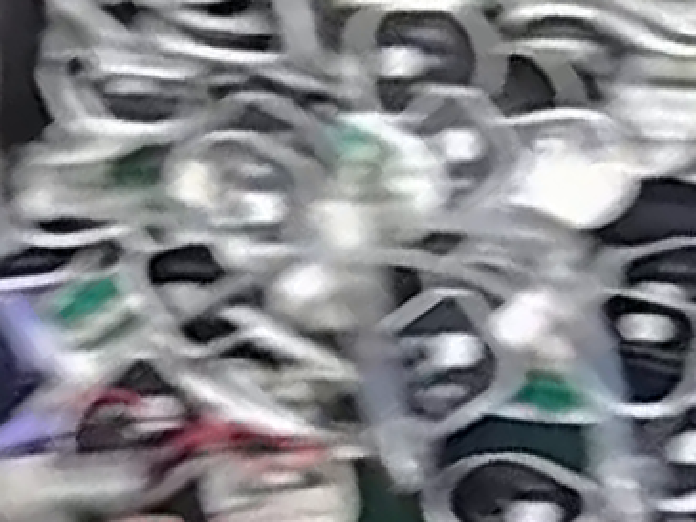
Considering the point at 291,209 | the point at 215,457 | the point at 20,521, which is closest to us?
the point at 20,521

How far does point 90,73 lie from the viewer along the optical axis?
0.649m

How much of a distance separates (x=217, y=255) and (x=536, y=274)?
0.430 ft

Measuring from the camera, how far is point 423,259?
61.1 centimetres

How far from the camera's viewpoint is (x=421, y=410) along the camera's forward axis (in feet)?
1.911

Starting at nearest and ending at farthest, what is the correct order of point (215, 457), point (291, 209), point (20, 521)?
point (20, 521)
point (215, 457)
point (291, 209)

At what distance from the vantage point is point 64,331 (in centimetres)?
59.0

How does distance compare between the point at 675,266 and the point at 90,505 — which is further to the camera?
the point at 675,266

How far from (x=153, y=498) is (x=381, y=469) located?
0.279 feet

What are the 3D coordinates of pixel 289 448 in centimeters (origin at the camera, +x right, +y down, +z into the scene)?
(-2.2, 6.9, 55.9)

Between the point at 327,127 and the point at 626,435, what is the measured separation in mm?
182

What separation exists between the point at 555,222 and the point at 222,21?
166 millimetres

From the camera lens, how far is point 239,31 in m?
0.651

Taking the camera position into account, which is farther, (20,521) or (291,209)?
(291,209)

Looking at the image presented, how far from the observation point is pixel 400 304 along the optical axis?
0.602 m

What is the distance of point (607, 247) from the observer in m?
0.633

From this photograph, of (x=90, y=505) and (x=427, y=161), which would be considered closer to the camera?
(x=90, y=505)

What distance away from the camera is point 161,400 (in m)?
0.567

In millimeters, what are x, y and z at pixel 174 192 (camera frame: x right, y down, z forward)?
(-74, -29, 641)

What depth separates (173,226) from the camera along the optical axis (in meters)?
0.629

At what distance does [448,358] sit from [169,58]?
18.0 cm

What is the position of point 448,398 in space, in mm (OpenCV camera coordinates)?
(38, 53, 586)

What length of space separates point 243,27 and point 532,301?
0.180 m
